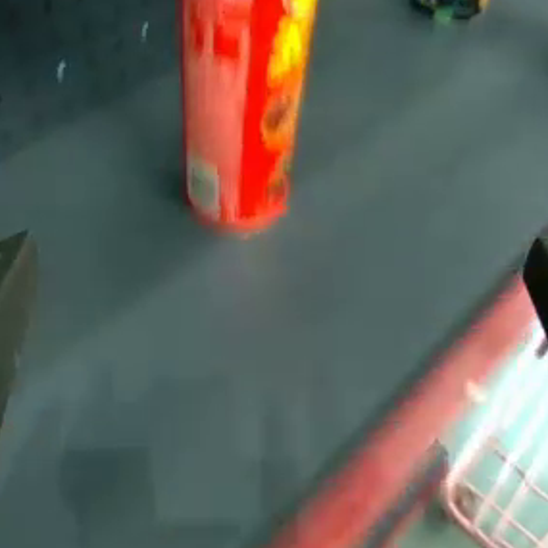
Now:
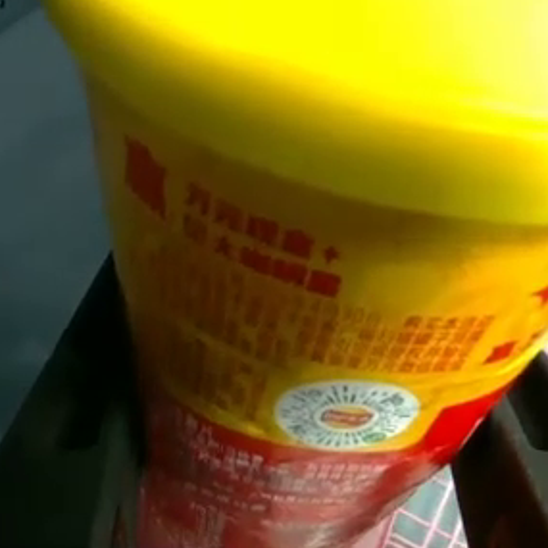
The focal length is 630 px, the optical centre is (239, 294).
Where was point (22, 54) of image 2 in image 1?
hidden
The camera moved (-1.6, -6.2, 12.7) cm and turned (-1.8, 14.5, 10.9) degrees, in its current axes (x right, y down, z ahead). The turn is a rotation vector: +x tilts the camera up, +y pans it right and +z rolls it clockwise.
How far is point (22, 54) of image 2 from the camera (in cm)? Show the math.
In image 1: hidden, so can't triangulate
Depth ≈ 35.9 cm
